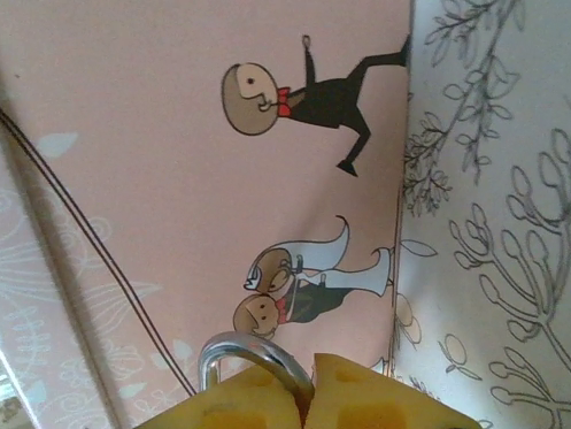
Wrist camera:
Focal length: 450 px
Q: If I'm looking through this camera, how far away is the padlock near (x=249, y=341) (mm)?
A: 86 mm
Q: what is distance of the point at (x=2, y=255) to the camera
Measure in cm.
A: 7.0 cm
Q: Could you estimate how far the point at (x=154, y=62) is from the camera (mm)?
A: 70 mm
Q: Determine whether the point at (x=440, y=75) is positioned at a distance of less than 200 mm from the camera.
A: Yes
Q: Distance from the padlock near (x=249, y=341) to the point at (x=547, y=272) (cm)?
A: 5.3 cm
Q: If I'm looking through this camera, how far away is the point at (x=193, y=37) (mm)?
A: 72 mm
